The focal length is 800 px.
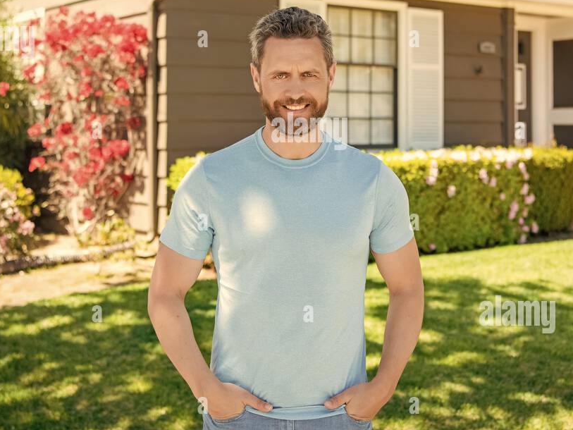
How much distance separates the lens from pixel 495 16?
35.7ft

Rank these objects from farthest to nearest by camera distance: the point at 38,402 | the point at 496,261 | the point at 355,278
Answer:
the point at 496,261
the point at 38,402
the point at 355,278

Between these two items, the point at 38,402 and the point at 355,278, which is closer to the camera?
the point at 355,278

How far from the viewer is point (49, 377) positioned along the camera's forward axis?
4.94m

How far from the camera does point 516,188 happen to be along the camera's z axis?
9.25 metres

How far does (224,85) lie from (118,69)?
3.73 ft

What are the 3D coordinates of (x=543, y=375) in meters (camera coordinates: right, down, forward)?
(1.55, 0.97, 4.87)

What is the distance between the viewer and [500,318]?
6.04m

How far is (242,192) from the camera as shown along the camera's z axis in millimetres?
2016

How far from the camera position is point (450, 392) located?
462 centimetres

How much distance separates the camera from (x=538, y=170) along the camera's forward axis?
31.3 feet

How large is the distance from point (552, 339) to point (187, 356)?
4.10 m

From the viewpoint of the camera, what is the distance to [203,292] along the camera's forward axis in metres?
6.78

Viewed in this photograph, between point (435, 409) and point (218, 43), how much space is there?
17.2ft

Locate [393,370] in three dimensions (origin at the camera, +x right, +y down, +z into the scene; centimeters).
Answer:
(28, 40, 210)

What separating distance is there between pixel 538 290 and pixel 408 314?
499cm

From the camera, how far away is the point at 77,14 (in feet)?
28.3

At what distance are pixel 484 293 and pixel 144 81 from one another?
4194mm

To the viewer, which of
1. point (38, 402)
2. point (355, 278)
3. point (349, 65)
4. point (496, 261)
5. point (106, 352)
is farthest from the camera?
point (349, 65)

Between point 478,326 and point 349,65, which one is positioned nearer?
point 478,326

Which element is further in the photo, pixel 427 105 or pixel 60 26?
pixel 427 105

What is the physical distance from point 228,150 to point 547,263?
642 centimetres

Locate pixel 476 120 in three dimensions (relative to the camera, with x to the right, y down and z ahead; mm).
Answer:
(2604, -1295, 10846)
